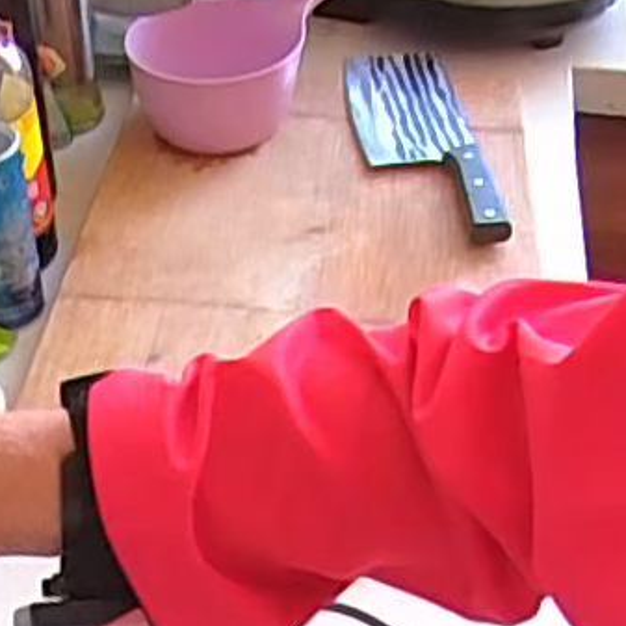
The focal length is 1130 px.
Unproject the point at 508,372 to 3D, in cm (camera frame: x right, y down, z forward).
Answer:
(5.9, 1.8, 35.1)

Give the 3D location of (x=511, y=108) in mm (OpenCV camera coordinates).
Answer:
(176, -182, 1017)

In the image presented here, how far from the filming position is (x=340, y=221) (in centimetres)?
83.2

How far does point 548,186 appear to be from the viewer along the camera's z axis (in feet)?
3.607

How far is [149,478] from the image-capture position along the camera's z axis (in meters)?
0.366

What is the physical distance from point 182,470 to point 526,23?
28.51 inches

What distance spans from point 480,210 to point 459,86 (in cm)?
20.8

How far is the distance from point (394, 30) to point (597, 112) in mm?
211

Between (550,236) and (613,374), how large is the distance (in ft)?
2.801

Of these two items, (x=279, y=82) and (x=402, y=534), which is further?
(x=279, y=82)

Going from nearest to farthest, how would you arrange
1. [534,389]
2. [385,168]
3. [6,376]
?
[534,389], [6,376], [385,168]

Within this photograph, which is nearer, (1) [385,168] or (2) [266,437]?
(2) [266,437]

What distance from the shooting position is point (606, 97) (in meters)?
1.036

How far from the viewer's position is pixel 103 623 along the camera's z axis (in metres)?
0.385

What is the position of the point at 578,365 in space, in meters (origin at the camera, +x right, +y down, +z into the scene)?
(0.072, 0.014, 0.316)

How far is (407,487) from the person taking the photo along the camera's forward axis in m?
0.381

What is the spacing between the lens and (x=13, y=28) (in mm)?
778

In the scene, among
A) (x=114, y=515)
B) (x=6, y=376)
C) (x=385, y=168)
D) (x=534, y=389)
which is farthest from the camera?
(x=385, y=168)

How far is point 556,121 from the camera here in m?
1.048

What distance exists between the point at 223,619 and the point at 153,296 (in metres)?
0.410

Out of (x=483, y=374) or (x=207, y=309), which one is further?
(x=207, y=309)

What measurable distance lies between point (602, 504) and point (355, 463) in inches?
3.60

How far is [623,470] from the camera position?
303mm
